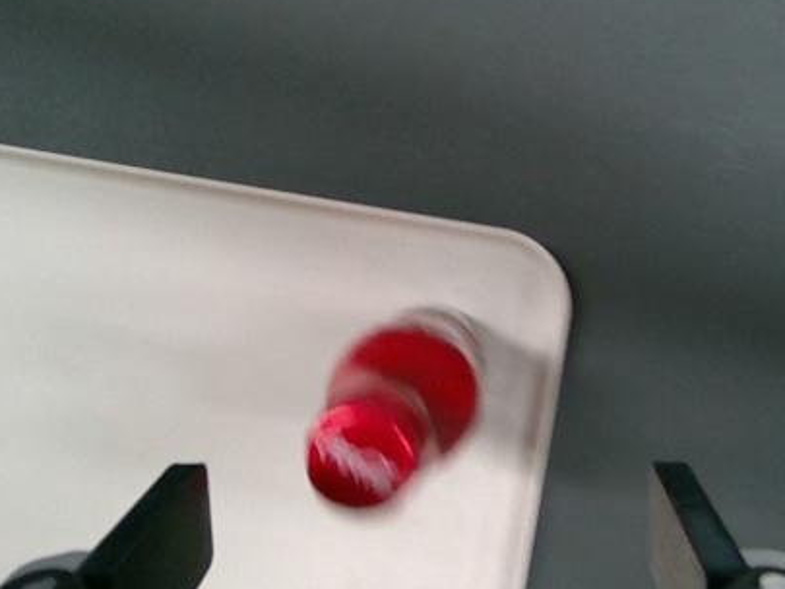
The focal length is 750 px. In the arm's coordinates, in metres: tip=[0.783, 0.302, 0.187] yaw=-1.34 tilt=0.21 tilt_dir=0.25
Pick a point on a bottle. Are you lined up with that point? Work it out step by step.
Bottle: at (369, 450)
Where the gripper would land: (435, 430)
Error right in the picture ≈ -0.016 m
Error up in the picture ≈ -0.001 m
Picture right, in the arm's axes = (cos(yaw), sin(yaw)) = (cos(-1.34), sin(-1.34)) = (0.229, -0.973)
Picture up, in the arm's axes = (-sin(yaw), cos(yaw)) = (0.973, 0.229)
Move = error right × picture right + error up × picture up = -0.016 × (0.229, -0.973) + (-0.001) × (0.973, 0.229) = (-0.005, 0.015) m
Target = tip + move = (0.783, 0.302) + (-0.005, 0.015) = (0.778, 0.317) m
Distance to move = √((-0.005)² + 0.015²) = 0.016 m
Lined up (within 0.02 m)? 0.016 < 0.02, so yes
